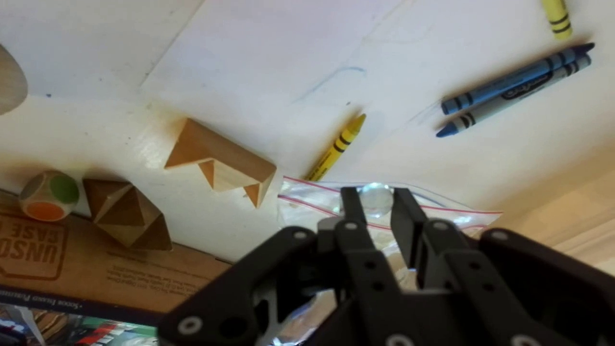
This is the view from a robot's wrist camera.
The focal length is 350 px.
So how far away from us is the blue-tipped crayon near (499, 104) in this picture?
21.1 centimetres
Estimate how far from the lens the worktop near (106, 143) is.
18.4 centimetres
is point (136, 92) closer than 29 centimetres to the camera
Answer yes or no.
Yes
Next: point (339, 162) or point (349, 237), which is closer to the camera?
Point (349, 237)
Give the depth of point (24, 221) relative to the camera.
18.9 centimetres
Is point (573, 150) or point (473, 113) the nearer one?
Point (473, 113)
